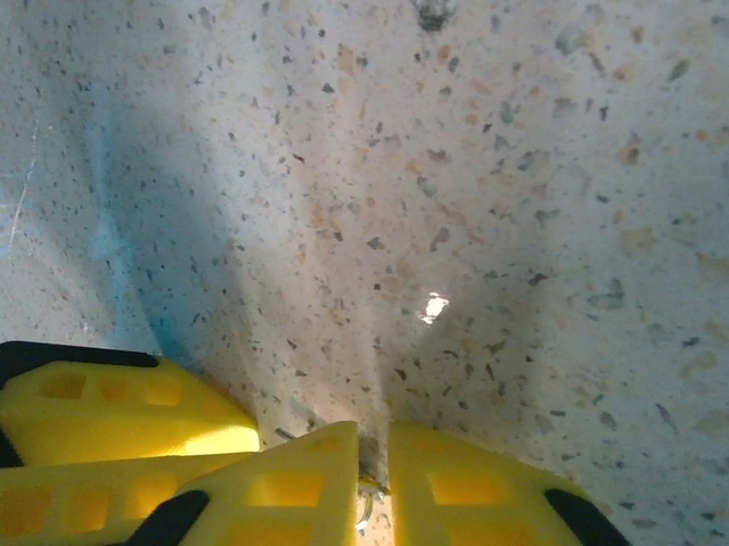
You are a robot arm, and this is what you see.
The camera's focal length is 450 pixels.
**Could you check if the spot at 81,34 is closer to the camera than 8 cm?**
nope

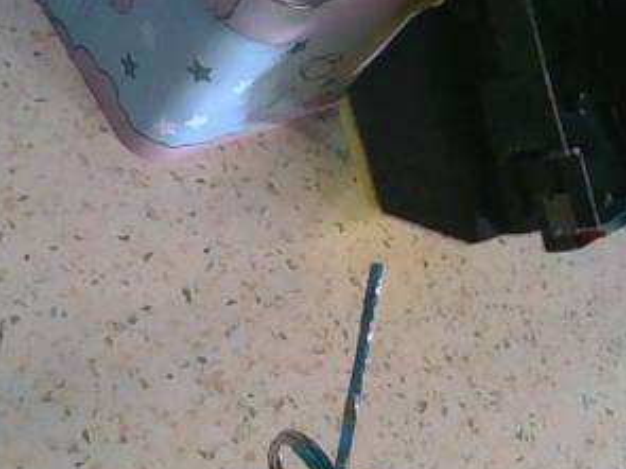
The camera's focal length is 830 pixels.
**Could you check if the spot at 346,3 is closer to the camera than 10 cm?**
nope

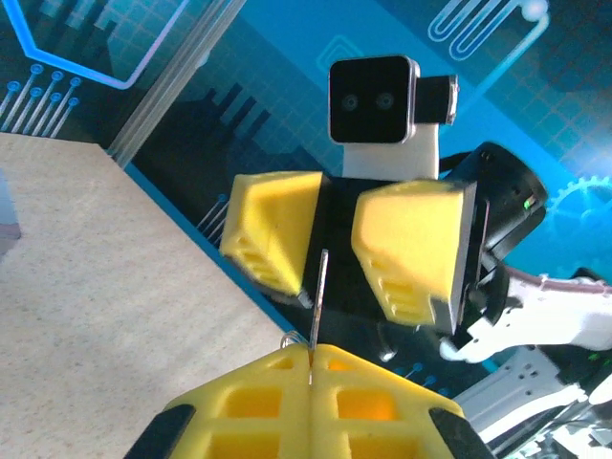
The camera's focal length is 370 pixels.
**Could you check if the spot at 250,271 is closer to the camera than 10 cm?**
nope

